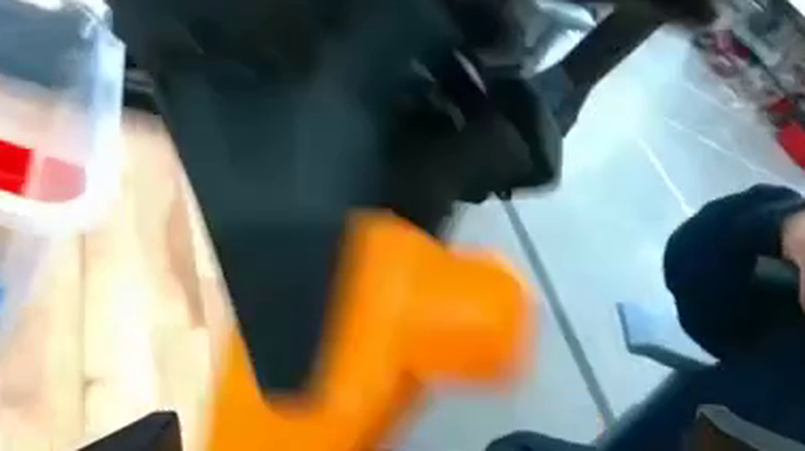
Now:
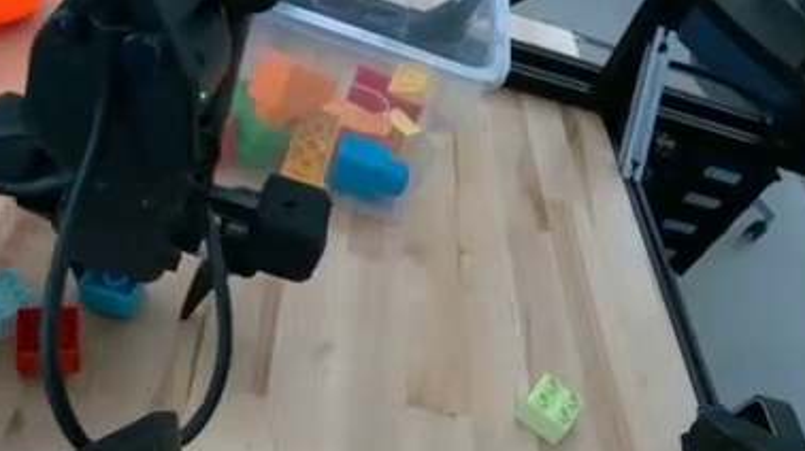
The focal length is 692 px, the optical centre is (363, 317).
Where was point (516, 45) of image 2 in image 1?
hidden
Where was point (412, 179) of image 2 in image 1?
[7, 293]
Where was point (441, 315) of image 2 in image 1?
out of view
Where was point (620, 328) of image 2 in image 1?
out of view
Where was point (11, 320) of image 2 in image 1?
out of view
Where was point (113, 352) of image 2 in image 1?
out of view
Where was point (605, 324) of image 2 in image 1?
out of view
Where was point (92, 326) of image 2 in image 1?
out of view
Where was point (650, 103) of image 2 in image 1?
hidden
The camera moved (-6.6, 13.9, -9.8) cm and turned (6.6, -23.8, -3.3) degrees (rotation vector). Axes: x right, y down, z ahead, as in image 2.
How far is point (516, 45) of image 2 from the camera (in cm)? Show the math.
Match in image 1: hidden, so can't triangulate
Depth by eye: about 76.5 cm
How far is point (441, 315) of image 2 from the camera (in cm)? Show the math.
Match in image 1: out of view, so can't triangulate
Depth by eye: about 49.5 cm
